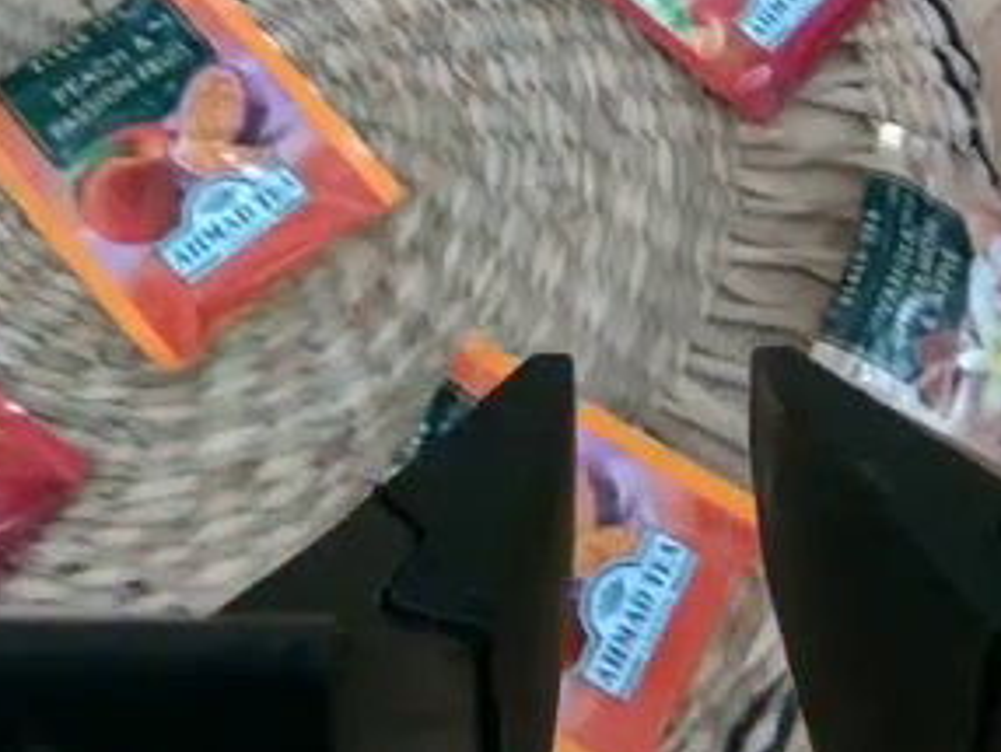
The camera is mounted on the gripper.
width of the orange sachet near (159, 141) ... 63 mm
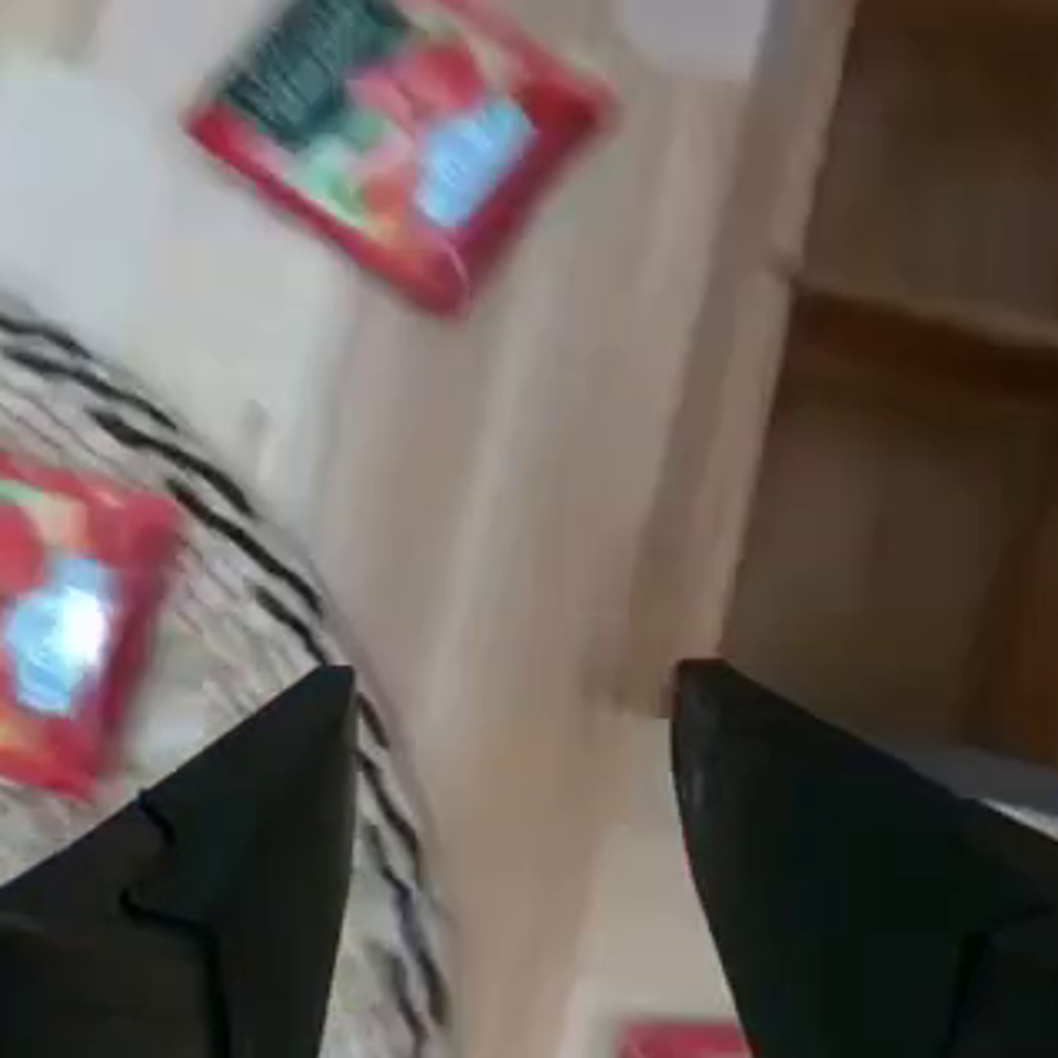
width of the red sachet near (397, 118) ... 75 mm
